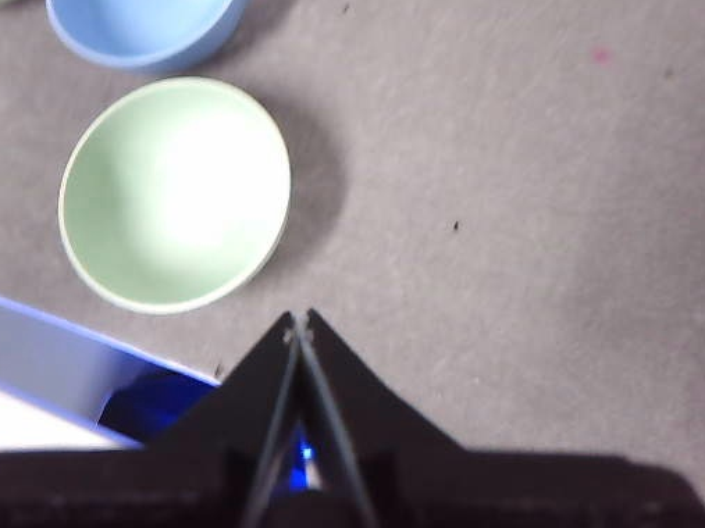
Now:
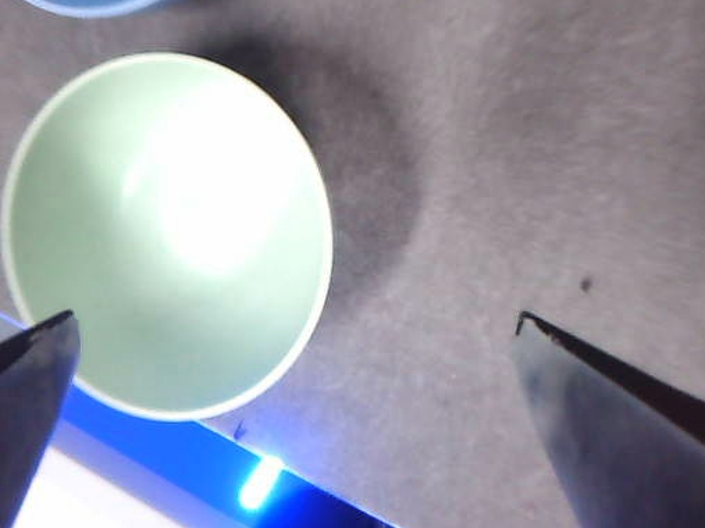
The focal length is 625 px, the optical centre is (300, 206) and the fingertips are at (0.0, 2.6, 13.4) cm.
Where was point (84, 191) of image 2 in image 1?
[112, 191]
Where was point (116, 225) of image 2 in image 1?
[130, 220]
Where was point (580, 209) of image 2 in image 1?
[447, 179]
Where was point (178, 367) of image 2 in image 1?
[160, 291]
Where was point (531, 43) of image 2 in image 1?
[407, 86]
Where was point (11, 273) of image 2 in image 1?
[64, 237]
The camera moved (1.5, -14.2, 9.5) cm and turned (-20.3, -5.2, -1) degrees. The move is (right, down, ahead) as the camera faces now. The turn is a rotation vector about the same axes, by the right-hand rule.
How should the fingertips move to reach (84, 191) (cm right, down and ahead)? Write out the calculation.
In image 1: (112, 191)
Lens distortion: small
Without the rotation = (112, 191) rotated by (20.3, 5.2, 1) degrees = (164, -42)
Disparity in y = -42 - 191 = -233 px
Pixels from centre = -42 - 206 = -248 px
Depth = (focal length * move down - pixels from centre * move ahead) / disparity = (625 * (-14.2) - (-248) * 9.5) / (-233) = (-8875 - (-2356)) / (-233) = -6519 / (-233) = 28.0 cm
Right of the camera = (x - centre x) * depth / focal length = (84 - 300) * 28.0 / 625 = -9.7 cm
Down from the camera = (y - centre y) * depth / focal length = (191 - 206) * 28.0 / 625 = -0.7 cm
Offset = (right, down, depth) - fingertips = (-9.7, -0.7, 28.0) - (0.0, 2.6, 13.4) = (-9.7, -3.3, 14.6) cm
Would the fingertips close on that exact spot? no
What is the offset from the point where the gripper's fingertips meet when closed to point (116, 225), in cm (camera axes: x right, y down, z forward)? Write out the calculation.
In image 1: (130, 220)
Lens distortion: small
Without the rotation = (130, 220) rotated by (20.3, 5.2, 1) degrees = (184, -10)
Disparity in y = -10 - 225 = -235 px
Pixels from centre = -10 - 206 = -216 px
Depth = (focal length * move down - pixels from centre * move ahead) / disparity = (625 * (-14.2) - (-216) * 9.5) / (-235) = (-8875 - (-2052)) / (-235) = -6823 / (-235) = 29.0 cm
Right of the camera = (x - centre x) * depth / focal length = (116 - 300) * 29.0 / 625 = -8.5 cm
Down from the camera = (y - centre y) * depth / focal length = (225 - 206) * 29.0 / 625 = 0.9 cm
Offset = (right, down, depth) - fingertips = (-8.5, 0.9, 29.0) - (0.0, 2.6, 13.4) = (-8.5, -1.7, 15.6) cm
Would the fingertips close on that exact spot? no
